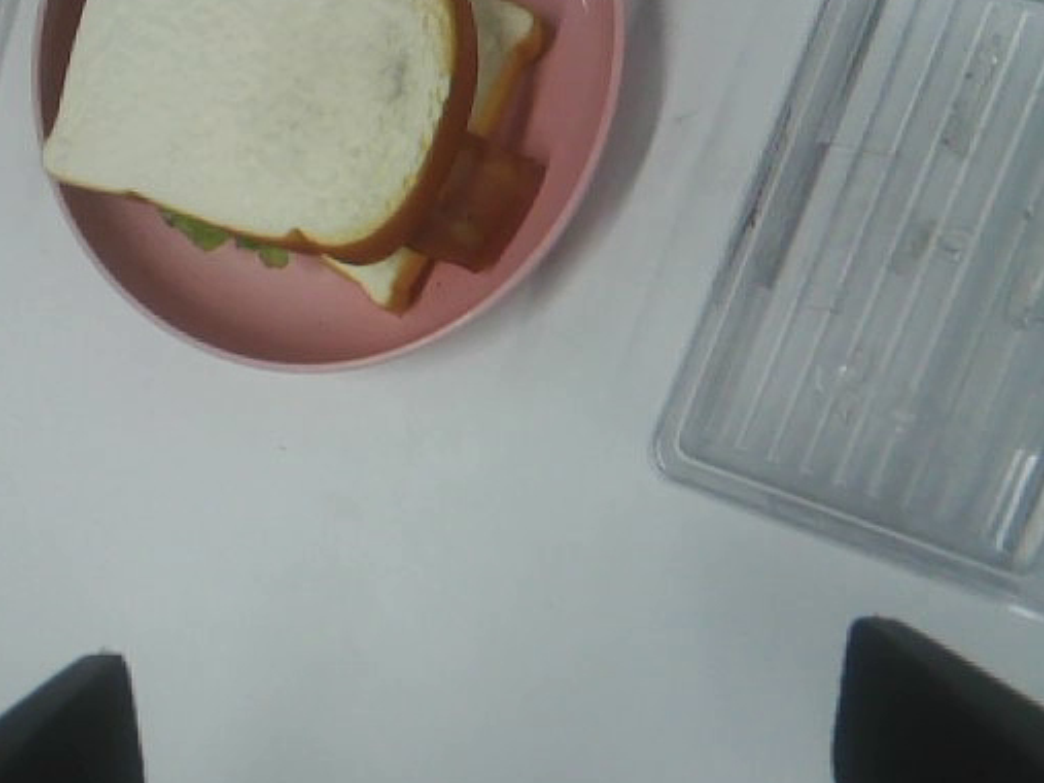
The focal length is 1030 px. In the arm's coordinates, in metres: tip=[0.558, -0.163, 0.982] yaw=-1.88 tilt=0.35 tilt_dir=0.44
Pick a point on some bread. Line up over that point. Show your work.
Bread: pixel (291, 118)
Spot straight below the gripper: (620, 461)
Gap right in the picture: about -0.100 m
Gap up in the picture: about 0.108 m
Picture right, in the arm's axes = (cos(yaw), sin(yaw)) = (cos(-1.88), sin(-1.88)) = (-0.304, -0.953)
Picture up, in the arm's axes = (-sin(yaw), cos(yaw)) = (0.953, -0.304)
Move = gap right * picture right + gap up * picture up = -0.100 * (-0.304, -0.953) + 0.108 * (0.953, -0.304) = (0.133, 0.062) m
New position = tip + move = (0.558, -0.163) + (0.133, 0.062) = (0.691, -0.101) m
Distance to move = sqrt(0.133^2 + 0.062^2) = 0.147 m
Lined up to begin with (within 0.02 m)? 0.147 >= 0.02, so no
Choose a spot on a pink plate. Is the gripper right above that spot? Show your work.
Pink plate: pixel (299, 316)
Spot straight below the gripper: (620, 461)
Gap right in the picture: about -0.114 m
Gap up in the picture: about 0.049 m
Picture right, in the arm's axes = (cos(yaw), sin(yaw)) = (cos(-1.88), sin(-1.88)) = (-0.304, -0.953)
Picture up, in the arm's axes = (-sin(yaw), cos(yaw)) = (0.953, -0.304)
Move = gap right * picture right + gap up * picture up = -0.114 * (-0.304, -0.953) + 0.049 * (0.953, -0.304) = (0.081, 0.094) m
New position = tip + move = (0.558, -0.163) + (0.081, 0.094) = (0.639, -0.069) m
Distance to move = sqrt(0.081^2 + 0.094^2) = 0.124 m
Lined up (within 0.02 m)? 0.124 >= 0.02, so no
